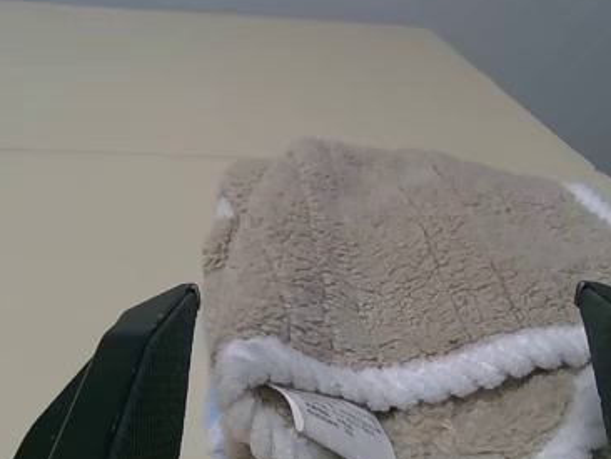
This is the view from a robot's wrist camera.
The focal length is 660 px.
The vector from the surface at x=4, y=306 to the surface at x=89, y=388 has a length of 20.7 cm.
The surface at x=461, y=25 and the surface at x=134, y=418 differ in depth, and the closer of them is the surface at x=134, y=418.
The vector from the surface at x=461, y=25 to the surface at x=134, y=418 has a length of 95.9 cm.
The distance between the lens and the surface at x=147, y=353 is 9.7 cm.
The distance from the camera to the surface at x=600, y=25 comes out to 98.3 cm.
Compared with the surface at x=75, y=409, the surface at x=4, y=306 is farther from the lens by 18.8 cm.
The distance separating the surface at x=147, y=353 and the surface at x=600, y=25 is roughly 105.2 cm.
